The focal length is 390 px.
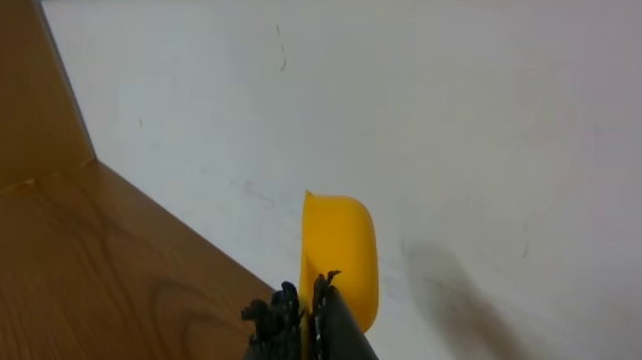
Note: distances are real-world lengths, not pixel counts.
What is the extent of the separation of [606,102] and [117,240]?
0.65m

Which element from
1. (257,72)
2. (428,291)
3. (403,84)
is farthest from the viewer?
(257,72)

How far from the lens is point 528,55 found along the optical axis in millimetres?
198

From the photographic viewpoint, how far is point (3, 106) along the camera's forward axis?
0.75m

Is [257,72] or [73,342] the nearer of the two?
[257,72]

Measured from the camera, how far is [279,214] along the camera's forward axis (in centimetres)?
42.2

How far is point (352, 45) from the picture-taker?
10.55 inches

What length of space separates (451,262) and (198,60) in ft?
1.06

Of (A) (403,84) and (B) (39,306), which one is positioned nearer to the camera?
(A) (403,84)

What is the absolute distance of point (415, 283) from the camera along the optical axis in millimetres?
318

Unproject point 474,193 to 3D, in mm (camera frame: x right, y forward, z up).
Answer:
(95, 249, -9)

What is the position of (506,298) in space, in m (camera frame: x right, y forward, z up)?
(0.122, 0.263, -0.078)

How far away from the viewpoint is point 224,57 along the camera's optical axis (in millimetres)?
381

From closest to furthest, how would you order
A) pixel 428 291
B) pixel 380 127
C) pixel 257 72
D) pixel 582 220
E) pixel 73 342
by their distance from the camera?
pixel 582 220
pixel 380 127
pixel 428 291
pixel 257 72
pixel 73 342

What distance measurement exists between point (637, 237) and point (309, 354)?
0.661ft

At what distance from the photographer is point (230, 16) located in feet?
1.15

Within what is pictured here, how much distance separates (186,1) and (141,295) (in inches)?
14.58

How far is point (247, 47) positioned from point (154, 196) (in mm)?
461

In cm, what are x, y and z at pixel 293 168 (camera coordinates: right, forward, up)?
(-2.6, 37.1, 1.1)

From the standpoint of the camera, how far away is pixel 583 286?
8.84 inches

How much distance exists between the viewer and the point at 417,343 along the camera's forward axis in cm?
34.6

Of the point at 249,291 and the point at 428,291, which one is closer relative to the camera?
the point at 428,291

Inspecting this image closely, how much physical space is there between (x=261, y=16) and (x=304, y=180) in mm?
148
